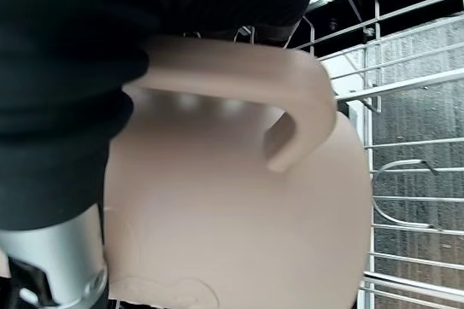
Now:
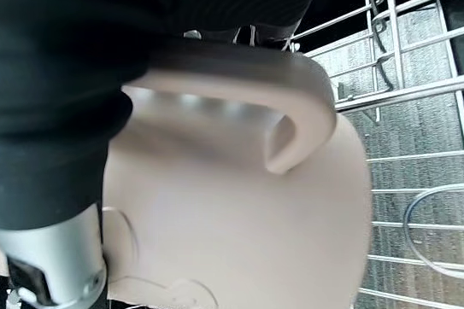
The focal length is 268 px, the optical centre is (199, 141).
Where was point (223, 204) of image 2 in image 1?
[361, 165]
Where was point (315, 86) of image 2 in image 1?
on the gripper
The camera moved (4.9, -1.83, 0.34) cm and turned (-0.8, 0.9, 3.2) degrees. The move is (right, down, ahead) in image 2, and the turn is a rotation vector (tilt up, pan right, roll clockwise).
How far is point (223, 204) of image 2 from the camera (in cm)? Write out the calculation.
Match in image 1: (361, 165)
Lens distortion: small
Without the rotation = (361, 165) rotated by (0.8, -0.9, -3.2) degrees = (356, 152)
Parallax in x = 356 - 223 = 133 px
Pixels from centre = 356 - 199 = 157 px
Depth = (focal length × move right - pixels from centre × move ahead) / parallax = (268 × 4.9 - 157 × 0.34) / 133 = (1313.2 - 53.38) / 133 = 1259.82 / 133 = 9.5 cm
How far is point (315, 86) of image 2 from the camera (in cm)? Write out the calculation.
Match in image 1: it moves with the camera, so can't triangulate
Depth ≈ 6.2 cm
